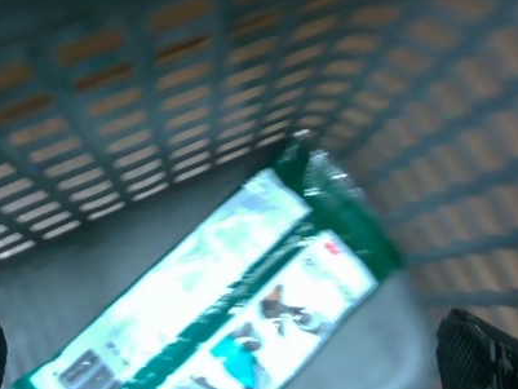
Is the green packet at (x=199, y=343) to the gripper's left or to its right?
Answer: left
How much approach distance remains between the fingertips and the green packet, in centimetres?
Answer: around 16 cm
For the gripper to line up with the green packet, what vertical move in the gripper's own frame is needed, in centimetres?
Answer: down 18 cm
